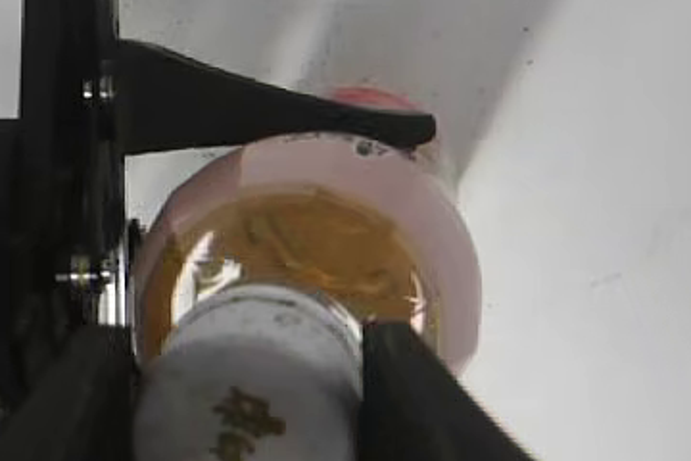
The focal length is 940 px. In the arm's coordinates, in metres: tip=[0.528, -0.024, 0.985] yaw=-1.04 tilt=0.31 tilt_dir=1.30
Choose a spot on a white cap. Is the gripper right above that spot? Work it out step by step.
White cap: at (244, 435)
Where the gripper would land: (250, 395)
Offset right in the picture ≈ 0.002 m
Offset up in the picture ≈ 0.002 m
Picture right, in the arm's axes = (cos(yaw), sin(yaw)) = (cos(-1.04), sin(-1.04)) = (0.506, -0.862)
Picture up, in the arm's axes = (-sin(yaw), cos(yaw)) = (0.862, 0.506)
Move = offset right × picture right + offset up × picture up = 0.002 × (0.506, -0.862) + 0.002 × (0.862, 0.506) = (0.003, -0.001) m
Goal = tip + move = (0.528, -0.024) + (0.003, -0.001) = (0.531, -0.025) m
Distance to move = √(0.003² + (-0.001)²) = 0.003 m
Lined up (within 0.02 m)? 0.003 < 0.02, so yes
